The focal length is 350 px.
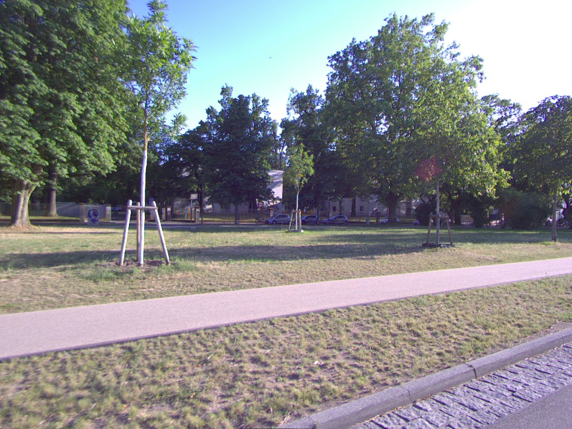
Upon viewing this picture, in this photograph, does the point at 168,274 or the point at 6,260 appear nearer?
the point at 168,274

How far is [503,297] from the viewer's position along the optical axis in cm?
641

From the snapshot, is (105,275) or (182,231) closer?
(105,275)

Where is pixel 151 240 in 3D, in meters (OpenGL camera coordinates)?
(-5.45, -1.03, -14.09)

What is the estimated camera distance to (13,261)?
7.75 m

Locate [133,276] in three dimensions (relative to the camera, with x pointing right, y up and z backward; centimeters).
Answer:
(-279, -109, -634)

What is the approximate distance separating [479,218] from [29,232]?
42.7 m

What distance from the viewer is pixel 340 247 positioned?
41.2 ft

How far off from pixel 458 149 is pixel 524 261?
4.40 metres

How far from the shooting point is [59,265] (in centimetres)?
691

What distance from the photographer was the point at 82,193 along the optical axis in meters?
69.1

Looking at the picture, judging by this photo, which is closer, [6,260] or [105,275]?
[105,275]

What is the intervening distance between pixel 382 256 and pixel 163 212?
52862 millimetres

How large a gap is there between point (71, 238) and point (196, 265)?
356 inches

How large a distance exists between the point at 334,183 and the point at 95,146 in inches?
918

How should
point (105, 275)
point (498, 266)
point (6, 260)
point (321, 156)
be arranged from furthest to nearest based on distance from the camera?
point (321, 156), point (498, 266), point (6, 260), point (105, 275)

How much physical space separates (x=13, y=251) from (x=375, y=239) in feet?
45.3

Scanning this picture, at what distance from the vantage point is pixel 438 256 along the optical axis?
10763 millimetres

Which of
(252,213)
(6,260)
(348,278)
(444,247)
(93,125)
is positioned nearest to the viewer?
(348,278)

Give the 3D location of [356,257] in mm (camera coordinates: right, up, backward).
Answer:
(1969, -1155, -9910)

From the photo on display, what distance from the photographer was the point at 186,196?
52.8m

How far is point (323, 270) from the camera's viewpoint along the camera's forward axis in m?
7.96

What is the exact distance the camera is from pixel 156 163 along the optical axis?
54971 millimetres
